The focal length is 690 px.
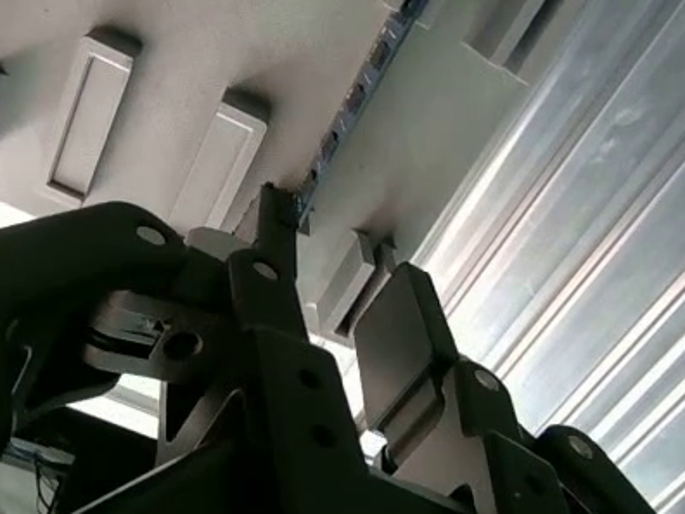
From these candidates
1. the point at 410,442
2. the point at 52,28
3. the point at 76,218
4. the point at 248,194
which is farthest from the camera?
the point at 248,194

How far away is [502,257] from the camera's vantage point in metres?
0.278

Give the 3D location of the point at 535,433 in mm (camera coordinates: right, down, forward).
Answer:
(89, 82, 321)

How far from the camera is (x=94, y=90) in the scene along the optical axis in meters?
0.222

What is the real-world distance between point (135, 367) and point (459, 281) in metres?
0.190

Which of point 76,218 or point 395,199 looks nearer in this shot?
point 76,218

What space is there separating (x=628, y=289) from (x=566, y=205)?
0.050 meters

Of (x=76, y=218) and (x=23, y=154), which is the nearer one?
(x=76, y=218)

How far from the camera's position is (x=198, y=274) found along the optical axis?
11.7 cm

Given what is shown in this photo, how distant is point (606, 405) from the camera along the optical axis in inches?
12.46

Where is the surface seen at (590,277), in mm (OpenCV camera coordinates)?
(100, 9, 285)

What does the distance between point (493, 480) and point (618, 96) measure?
7.63 inches

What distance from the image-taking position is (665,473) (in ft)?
1.108

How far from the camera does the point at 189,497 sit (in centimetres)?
7.3

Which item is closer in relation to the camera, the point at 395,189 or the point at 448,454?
the point at 448,454

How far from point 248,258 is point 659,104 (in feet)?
0.623

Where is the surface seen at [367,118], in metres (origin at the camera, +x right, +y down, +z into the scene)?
(0.008, -0.048, 0.243)

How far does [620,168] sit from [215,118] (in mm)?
149

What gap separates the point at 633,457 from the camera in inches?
13.02

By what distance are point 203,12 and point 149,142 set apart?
4.8cm

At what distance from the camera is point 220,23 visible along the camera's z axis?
0.736ft

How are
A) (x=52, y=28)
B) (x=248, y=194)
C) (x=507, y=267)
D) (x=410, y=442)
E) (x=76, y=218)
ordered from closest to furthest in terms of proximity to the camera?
(x=76, y=218), (x=410, y=442), (x=52, y=28), (x=248, y=194), (x=507, y=267)

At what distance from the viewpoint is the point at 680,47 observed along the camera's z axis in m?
0.245
